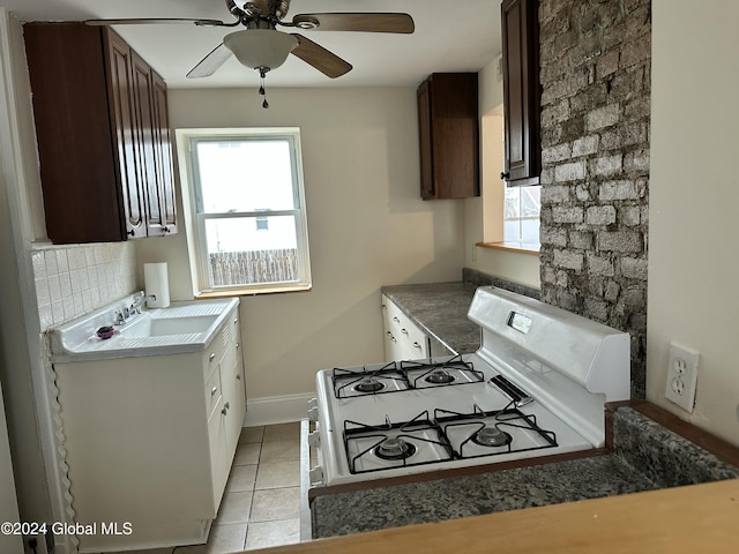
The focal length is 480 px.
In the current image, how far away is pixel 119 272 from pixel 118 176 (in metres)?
0.97

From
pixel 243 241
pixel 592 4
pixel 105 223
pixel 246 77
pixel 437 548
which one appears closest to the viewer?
pixel 437 548

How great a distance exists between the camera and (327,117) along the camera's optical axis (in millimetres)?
3457

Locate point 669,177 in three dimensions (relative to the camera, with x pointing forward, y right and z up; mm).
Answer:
(1042, 650, 217)

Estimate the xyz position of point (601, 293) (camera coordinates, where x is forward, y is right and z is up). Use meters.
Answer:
(1.39, 0.67, -0.05)

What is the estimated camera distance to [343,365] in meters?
3.72

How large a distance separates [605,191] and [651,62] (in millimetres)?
349

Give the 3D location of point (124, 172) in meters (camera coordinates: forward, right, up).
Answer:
(2.26, -1.15, 0.49)

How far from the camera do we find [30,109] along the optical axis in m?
2.10

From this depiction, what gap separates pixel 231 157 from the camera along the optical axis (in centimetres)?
352

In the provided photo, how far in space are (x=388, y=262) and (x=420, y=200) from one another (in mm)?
531

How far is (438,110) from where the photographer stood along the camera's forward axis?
324 centimetres

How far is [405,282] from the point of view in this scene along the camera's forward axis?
3703 mm

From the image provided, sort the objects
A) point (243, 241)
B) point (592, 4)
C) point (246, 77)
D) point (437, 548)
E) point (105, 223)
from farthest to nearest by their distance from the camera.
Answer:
point (243, 241) > point (246, 77) > point (105, 223) > point (592, 4) > point (437, 548)

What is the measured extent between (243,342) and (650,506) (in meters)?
3.20

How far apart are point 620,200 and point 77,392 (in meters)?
2.30

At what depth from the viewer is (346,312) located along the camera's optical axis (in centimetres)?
366

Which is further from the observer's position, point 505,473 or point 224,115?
point 224,115

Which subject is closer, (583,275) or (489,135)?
(583,275)

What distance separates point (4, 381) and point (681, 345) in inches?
99.3

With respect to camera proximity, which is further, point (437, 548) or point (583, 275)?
point (583, 275)

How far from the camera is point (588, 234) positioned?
1443 millimetres

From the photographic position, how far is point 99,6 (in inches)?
77.5
